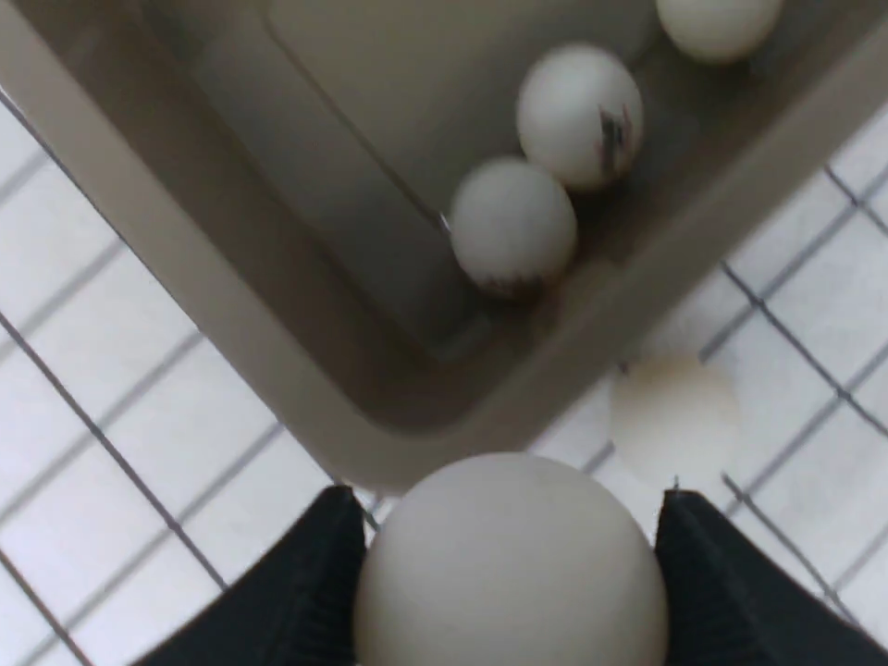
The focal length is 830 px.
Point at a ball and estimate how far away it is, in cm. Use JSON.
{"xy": [512, 574], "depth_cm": 9.6}
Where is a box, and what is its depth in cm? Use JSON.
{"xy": [391, 161], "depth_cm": 27.6}
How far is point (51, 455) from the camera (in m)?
0.27
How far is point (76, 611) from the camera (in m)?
0.26
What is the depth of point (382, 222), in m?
0.27
